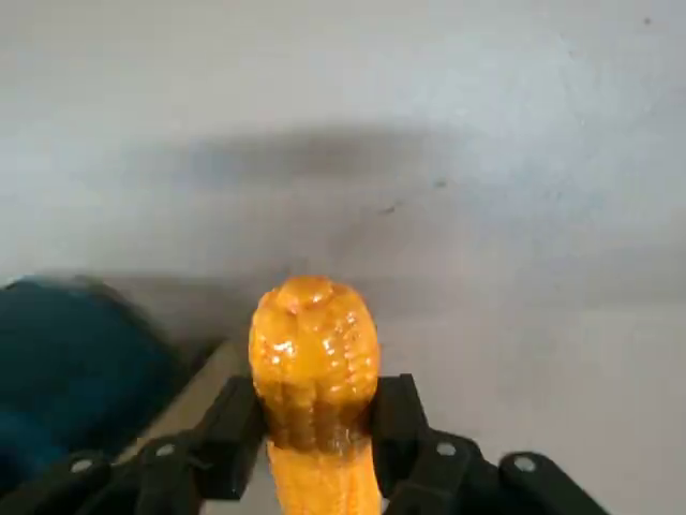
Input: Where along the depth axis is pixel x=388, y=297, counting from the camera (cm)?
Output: 28.6 centimetres.
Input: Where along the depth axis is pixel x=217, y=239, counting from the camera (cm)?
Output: 28.8 centimetres.
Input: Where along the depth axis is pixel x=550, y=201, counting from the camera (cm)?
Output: 25.7 centimetres.
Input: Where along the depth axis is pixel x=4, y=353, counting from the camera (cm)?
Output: 22.2 centimetres.
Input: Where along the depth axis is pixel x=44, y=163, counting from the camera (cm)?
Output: 28.5 centimetres.
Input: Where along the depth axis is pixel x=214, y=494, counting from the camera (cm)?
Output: 10.2 centimetres.
